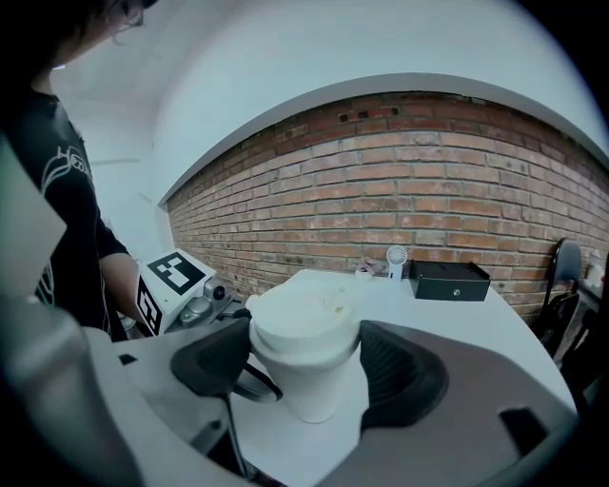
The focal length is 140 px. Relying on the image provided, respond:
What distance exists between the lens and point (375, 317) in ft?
1.074

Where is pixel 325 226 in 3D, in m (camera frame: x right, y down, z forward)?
(0.086, -0.088, 0.580)

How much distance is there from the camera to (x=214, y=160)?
2.623 feet

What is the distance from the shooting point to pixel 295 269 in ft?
2.323

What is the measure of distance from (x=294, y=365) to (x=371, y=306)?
1.233 ft

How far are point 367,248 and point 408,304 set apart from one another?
9.74 inches

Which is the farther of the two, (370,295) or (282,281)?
(282,281)

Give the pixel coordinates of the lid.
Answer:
[302, 318]

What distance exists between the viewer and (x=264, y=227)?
2.418 ft

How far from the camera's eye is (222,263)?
40.88 inches

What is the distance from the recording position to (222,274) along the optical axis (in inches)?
42.56

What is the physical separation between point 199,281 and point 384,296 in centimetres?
46.8

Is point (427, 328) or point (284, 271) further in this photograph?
point (284, 271)

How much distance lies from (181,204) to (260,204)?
3.976ft

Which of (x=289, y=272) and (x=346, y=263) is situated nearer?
(x=346, y=263)

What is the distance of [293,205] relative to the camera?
624mm

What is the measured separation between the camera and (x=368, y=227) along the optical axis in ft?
1.653

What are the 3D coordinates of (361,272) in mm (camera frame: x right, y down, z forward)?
(203, 88, 494)
